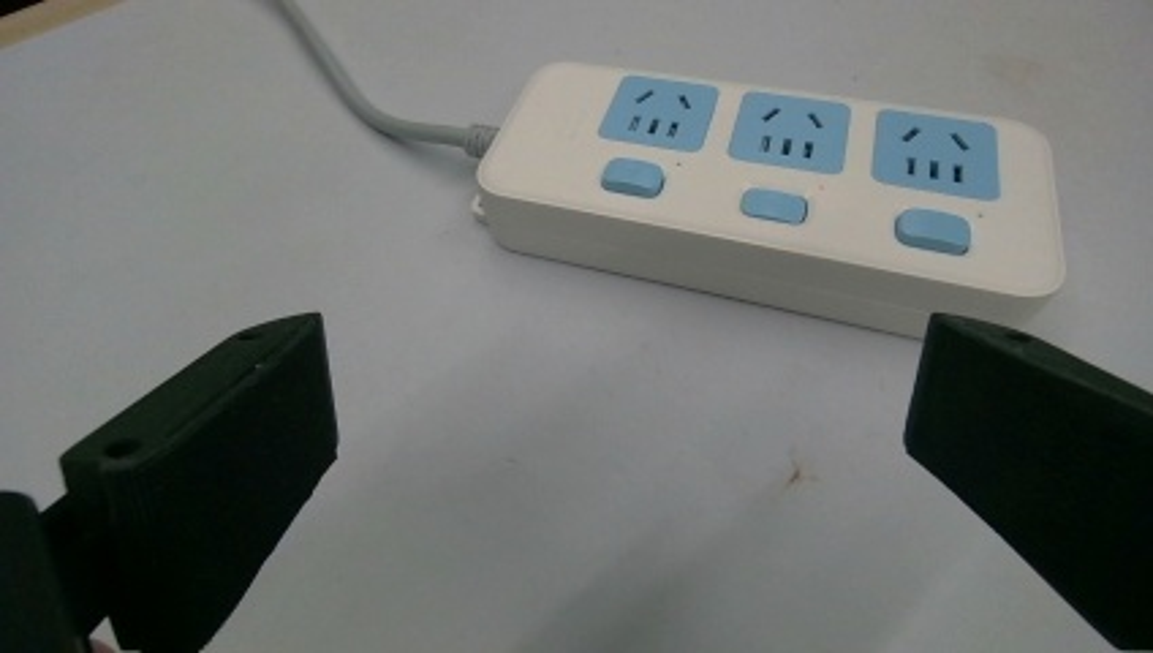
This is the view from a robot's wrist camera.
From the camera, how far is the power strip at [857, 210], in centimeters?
Close to 16.7 cm.

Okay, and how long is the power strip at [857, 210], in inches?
6.5 in end to end.

